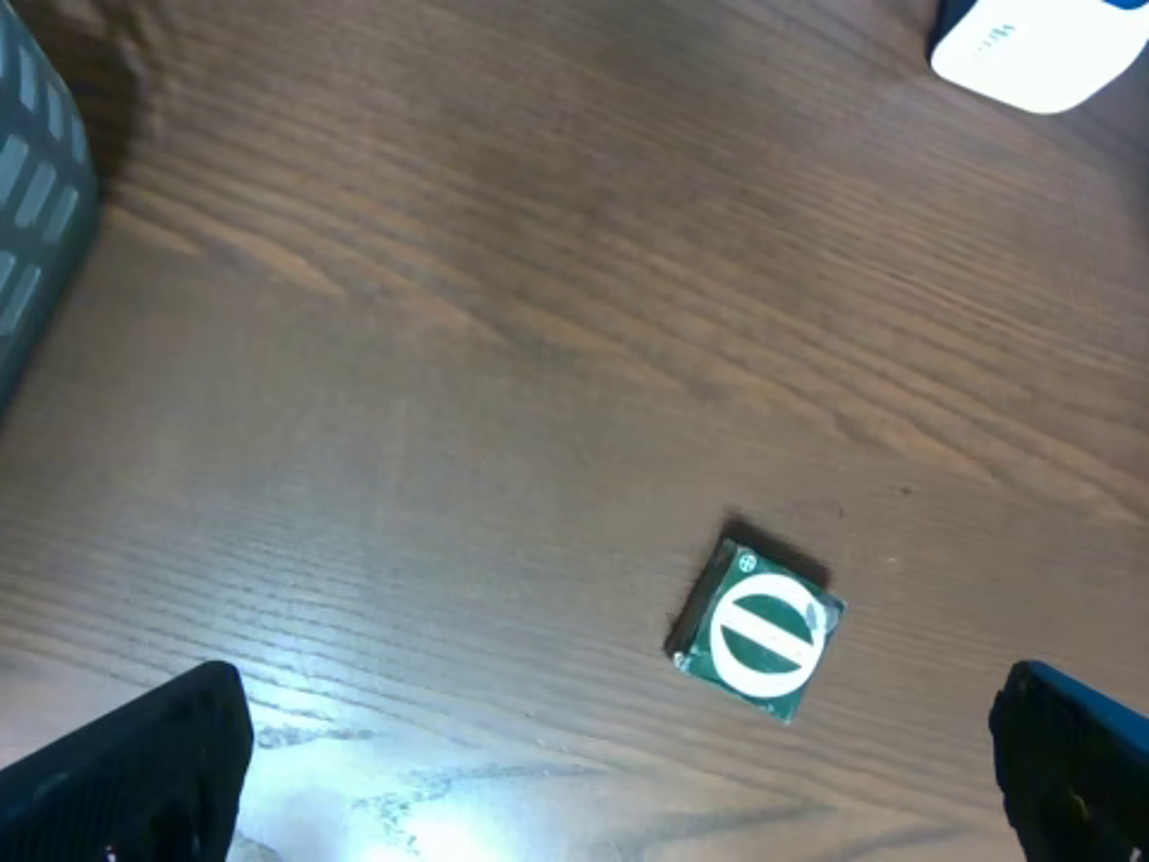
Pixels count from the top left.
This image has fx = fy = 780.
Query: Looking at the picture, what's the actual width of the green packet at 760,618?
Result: around 6.7 centimetres
